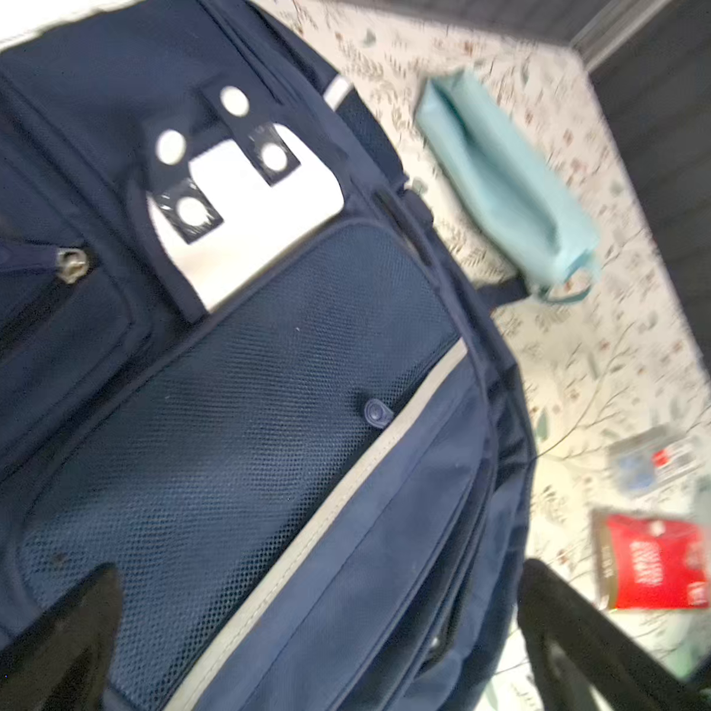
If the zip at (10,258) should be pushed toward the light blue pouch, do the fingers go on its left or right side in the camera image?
Left
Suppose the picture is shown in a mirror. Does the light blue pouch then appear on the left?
Yes
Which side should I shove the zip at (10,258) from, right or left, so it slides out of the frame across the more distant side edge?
Left
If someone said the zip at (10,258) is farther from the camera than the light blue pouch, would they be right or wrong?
Wrong
